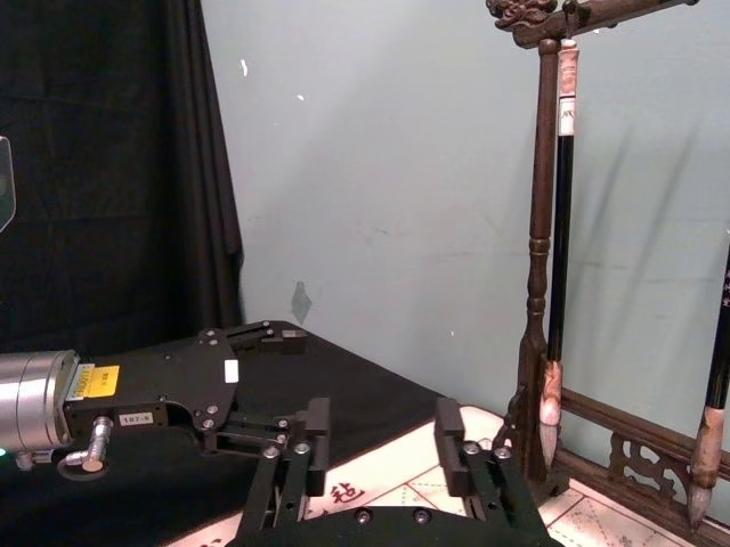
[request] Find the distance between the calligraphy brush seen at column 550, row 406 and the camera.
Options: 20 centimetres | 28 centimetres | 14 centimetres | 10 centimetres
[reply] 28 centimetres
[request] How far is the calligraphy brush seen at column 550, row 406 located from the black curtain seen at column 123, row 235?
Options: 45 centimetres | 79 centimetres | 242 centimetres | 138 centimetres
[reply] 79 centimetres
